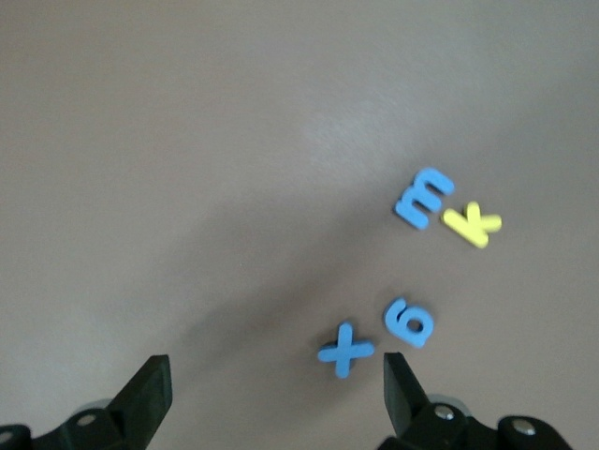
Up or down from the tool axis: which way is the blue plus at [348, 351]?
down
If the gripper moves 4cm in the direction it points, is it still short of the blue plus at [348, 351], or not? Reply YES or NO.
YES
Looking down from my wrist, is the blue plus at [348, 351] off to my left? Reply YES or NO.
NO
